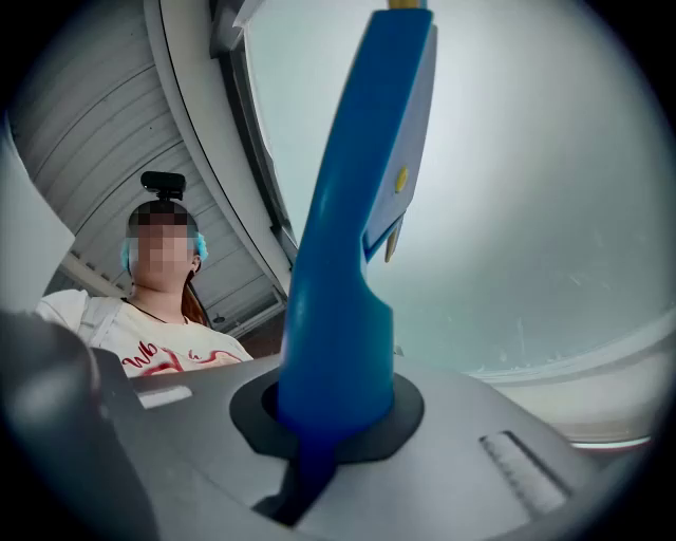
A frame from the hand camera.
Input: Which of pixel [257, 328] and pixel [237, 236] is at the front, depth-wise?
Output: Pixel [237, 236], I think.
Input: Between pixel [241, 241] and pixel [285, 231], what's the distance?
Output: 1.18 metres or so.
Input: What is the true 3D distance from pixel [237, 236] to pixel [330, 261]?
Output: ~2.63 metres
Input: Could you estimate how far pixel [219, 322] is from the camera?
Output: Pixel [219, 322] sits about 2.89 metres away.
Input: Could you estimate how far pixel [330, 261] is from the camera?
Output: Estimated at 0.06 metres.
